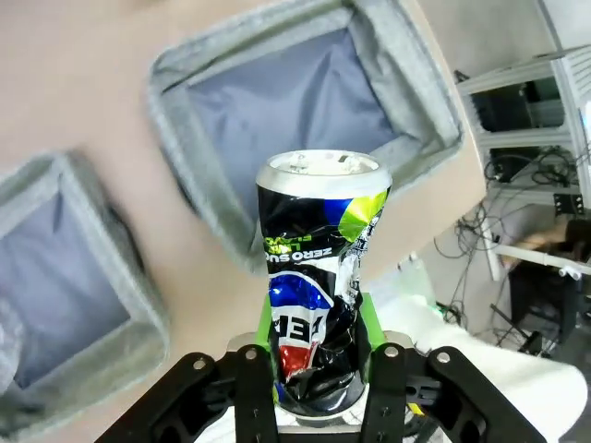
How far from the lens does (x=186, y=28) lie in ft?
1.01

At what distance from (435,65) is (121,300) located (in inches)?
16.91

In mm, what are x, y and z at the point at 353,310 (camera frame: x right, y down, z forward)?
(20, 32, 124)

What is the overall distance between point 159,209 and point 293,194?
26.8cm

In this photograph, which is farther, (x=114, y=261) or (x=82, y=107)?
(x=82, y=107)

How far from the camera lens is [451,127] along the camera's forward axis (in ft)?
1.14

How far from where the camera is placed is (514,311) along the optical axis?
1981 millimetres

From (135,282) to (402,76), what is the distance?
346 mm

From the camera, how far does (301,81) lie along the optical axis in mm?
356

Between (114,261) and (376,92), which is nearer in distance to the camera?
(114,261)

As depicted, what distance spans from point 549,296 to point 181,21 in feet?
7.67

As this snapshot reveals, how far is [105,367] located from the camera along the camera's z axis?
308 millimetres

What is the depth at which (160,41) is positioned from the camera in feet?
0.99

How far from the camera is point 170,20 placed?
0.987 ft

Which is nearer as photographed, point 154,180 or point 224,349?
point 154,180

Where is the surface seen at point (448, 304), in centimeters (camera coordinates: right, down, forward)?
(84.2, 44.2, 174.2)

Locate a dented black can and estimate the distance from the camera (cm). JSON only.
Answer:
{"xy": [319, 232], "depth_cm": 10.7}

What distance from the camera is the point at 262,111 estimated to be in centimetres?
34.6
